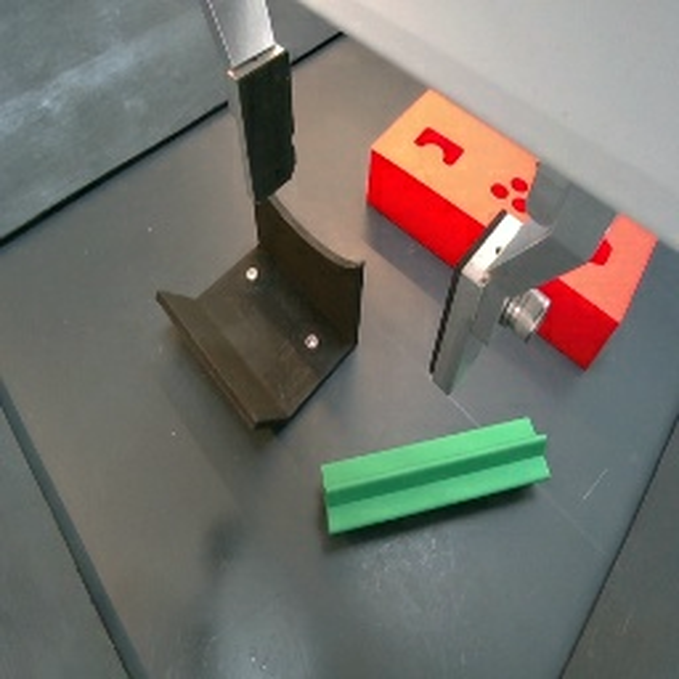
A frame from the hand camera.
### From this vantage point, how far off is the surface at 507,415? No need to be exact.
approx. 32 centimetres

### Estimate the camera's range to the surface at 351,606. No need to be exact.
approx. 26 centimetres

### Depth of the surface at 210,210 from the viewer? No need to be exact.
approx. 41 centimetres

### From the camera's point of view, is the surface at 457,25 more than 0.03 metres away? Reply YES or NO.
YES

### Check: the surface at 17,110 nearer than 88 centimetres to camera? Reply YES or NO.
YES

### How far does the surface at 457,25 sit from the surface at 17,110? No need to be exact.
approx. 46 centimetres

